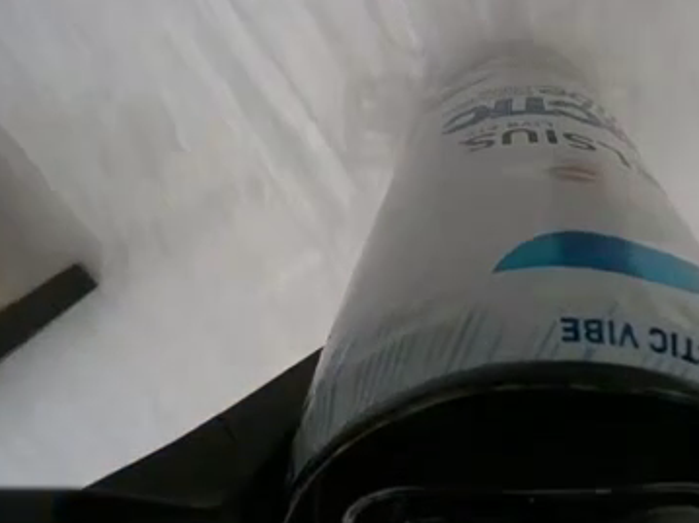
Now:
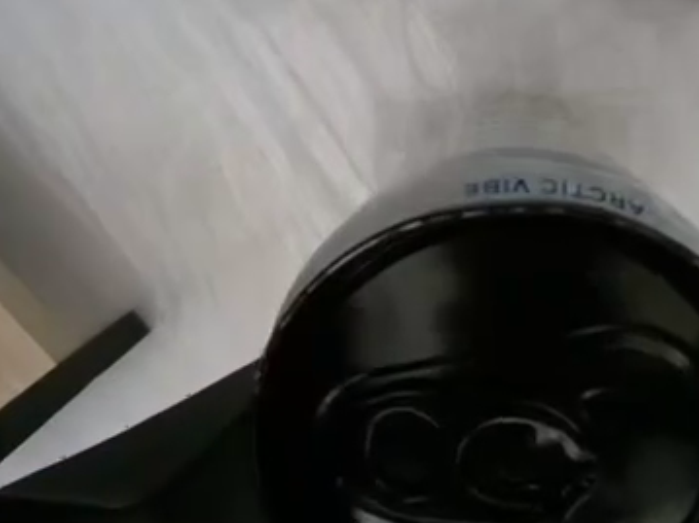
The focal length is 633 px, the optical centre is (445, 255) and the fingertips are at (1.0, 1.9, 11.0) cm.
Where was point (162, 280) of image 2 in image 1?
[109, 235]
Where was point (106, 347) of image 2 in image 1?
[47, 301]
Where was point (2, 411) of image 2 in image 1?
out of view
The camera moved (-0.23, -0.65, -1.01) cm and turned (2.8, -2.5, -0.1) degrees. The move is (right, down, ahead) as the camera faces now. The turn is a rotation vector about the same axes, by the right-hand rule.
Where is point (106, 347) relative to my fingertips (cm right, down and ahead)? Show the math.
In image 1: (47, 301)
Lens distortion: small
Corrected for the turn = (47, 301) rotated by (-2.8, 2.5, 0.1) degrees = (83, 330)
Disparity in x = 83 - 106 = -23 px
Pixels from centre = 83 - 445 = -362 px
Depth = (focal length * move right - pixels from centre * move ahead) / disparity = (633 * (-0.23) - (-362) * (-1.01)) / (-23) = (-145.59 - 365.62) / (-23) = -511.21 / (-23) = 22.2 cm
Right of the camera: about -12.0 cm
Down from the camera: about 3.3 cm
From the fingertips = (right, down, depth) - fingertips = (-12.0, 3.3, 22.2) - (1.0, 1.9, 11.0) = (-13.0, 1.4, 11.2) cm
Would closing now pinch that exact spot? no
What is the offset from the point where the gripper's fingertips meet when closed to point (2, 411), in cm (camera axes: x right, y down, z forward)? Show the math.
In image 1: out of view, so can't triangulate
Depth: about 17.4 cm
Right of the camera: about -12.4 cm
Down from the camera: about 4.4 cm
From the fingertips = (right, down, depth) - fingertips = (-12.4, 4.4, 17.4) - (1.0, 1.9, 11.0) = (-13.4, 2.5, 6.4) cm
Would closing now pinch that exact spot? no
